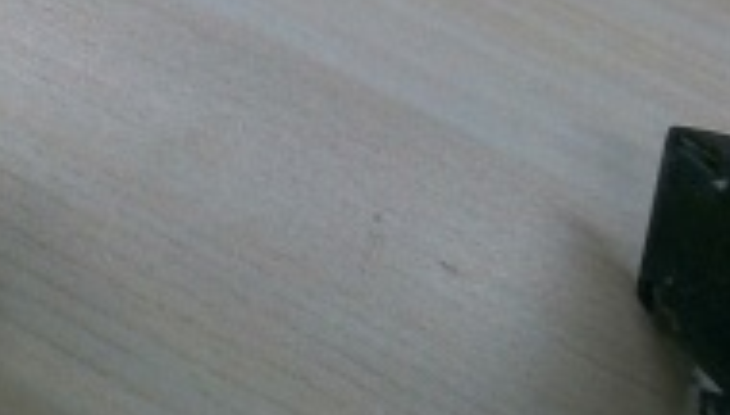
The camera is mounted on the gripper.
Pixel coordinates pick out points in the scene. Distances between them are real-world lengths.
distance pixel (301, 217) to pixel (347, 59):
2.5 centimetres
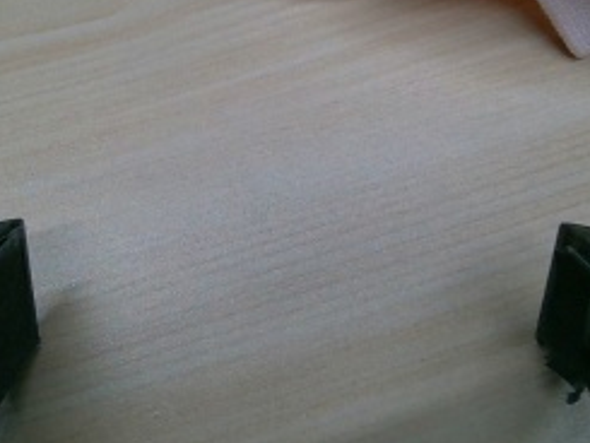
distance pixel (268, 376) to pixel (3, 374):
4.5 centimetres
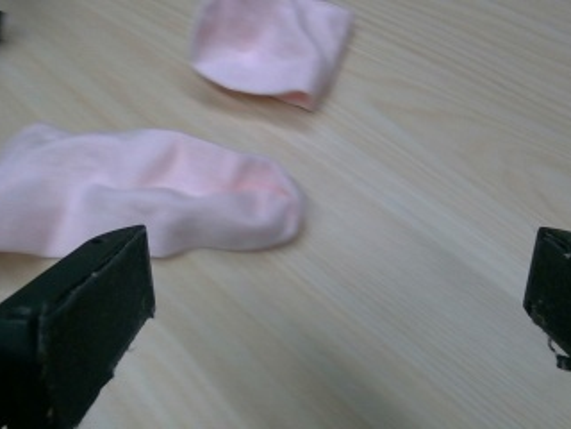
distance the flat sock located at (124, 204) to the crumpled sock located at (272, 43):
12.5 centimetres
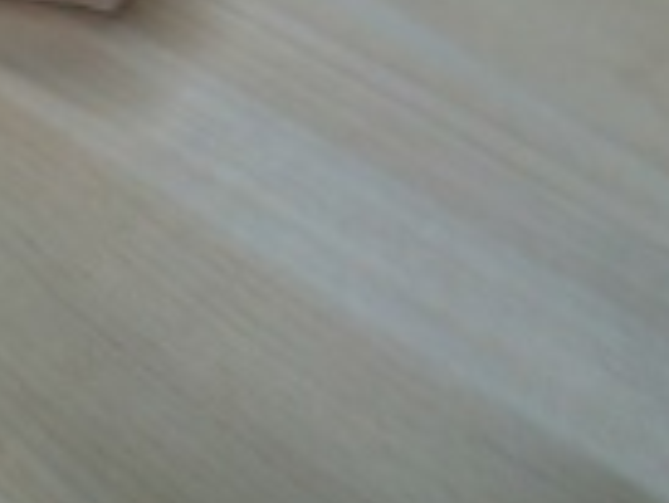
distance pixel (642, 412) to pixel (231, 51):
7.9 centimetres
